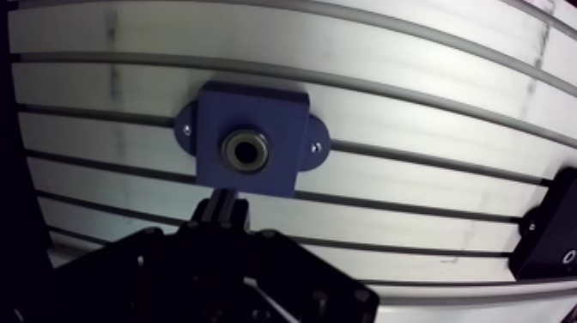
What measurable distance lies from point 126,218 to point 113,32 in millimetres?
176

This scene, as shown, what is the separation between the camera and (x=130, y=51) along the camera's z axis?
218 millimetres

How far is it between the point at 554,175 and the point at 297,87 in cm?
28.1

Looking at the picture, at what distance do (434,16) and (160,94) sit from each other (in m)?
0.212

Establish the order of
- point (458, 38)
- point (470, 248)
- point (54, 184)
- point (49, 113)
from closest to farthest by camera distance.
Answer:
point (458, 38)
point (49, 113)
point (54, 184)
point (470, 248)

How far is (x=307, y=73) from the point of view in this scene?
23.1cm

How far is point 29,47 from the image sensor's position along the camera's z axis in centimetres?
21.1

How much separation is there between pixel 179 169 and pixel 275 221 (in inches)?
3.75

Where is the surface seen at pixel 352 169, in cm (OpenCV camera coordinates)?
(5.4, -0.1, 26.4)

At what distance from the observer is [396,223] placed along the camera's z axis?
11.40 inches

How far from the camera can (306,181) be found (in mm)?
270

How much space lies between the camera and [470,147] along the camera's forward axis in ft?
0.816

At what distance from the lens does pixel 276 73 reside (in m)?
0.231

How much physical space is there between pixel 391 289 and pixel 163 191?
0.855 ft

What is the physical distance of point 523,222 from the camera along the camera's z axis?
11.24 inches

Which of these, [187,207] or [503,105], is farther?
[187,207]

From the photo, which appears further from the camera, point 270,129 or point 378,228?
point 378,228

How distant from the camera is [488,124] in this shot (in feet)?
0.780

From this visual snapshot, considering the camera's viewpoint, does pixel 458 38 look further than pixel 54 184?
No

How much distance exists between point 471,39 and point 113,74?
0.914 feet

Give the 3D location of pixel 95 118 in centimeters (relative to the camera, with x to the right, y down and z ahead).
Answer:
(-16.3, -4.4, 24.7)

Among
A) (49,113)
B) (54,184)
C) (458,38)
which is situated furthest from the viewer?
(54,184)

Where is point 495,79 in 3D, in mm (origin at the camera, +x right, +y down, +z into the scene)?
(169, -73, 219)
